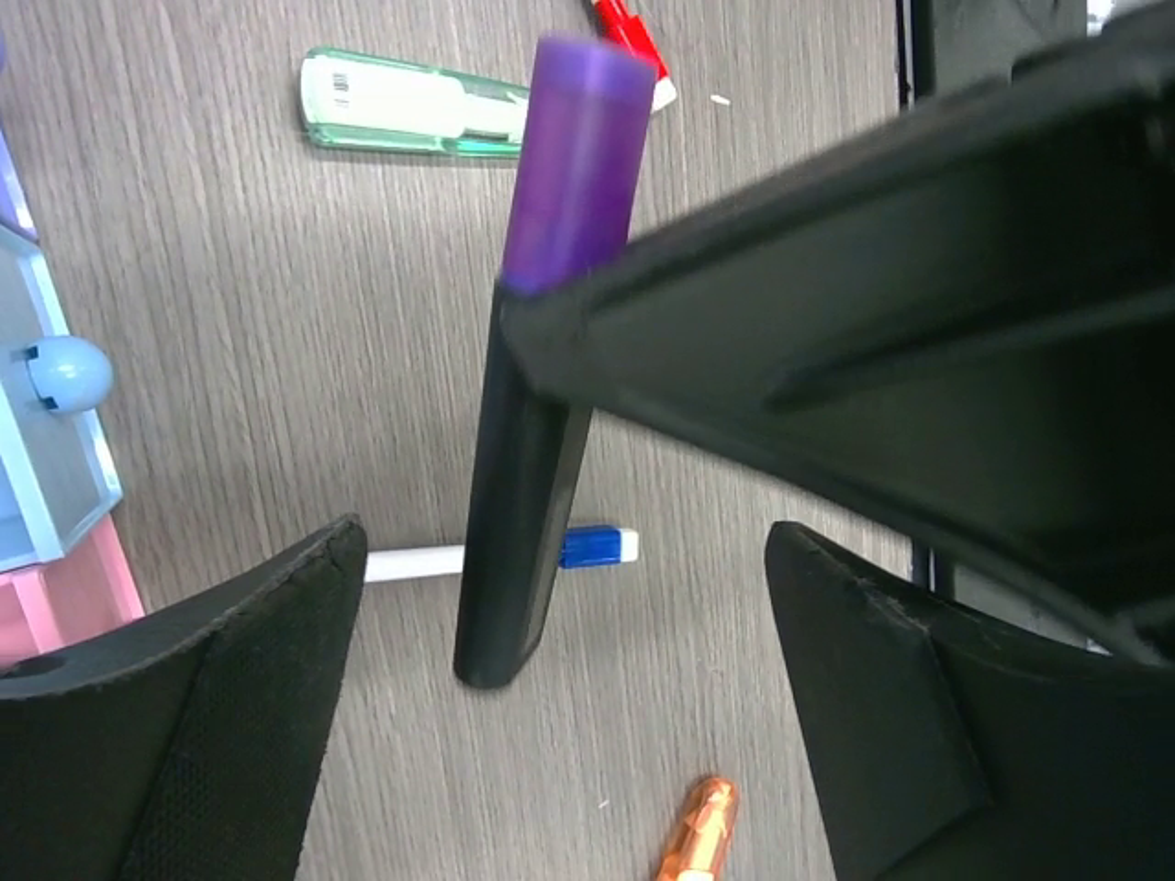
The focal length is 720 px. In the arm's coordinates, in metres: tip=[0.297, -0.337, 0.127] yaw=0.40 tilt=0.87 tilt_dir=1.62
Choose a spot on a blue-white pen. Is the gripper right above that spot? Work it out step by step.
Blue-white pen: at (597, 546)
Where the gripper would land: (455, 474)
Offset right in the picture: about 0.051 m
Offset up in the picture: about -0.028 m
Picture right, in the arm's axes = (cos(yaw), sin(yaw)) = (cos(0.40), sin(0.40)) = (0.921, 0.389)
Picture up, in the arm's axes = (-sin(yaw), cos(yaw)) = (-0.389, 0.921)
Move = offset right * picture right + offset up * picture up = 0.051 * (0.921, 0.389) + (-0.028) * (-0.389, 0.921) = (0.058, -0.006) m
Goal = tip + move = (0.297, -0.337) + (0.058, -0.006) = (0.355, -0.343) m
Length of the move = sqrt(0.058^2 + (-0.006)^2) = 0.058 m
Lined up (within 0.02 m)? 0.058 >= 0.02, so no
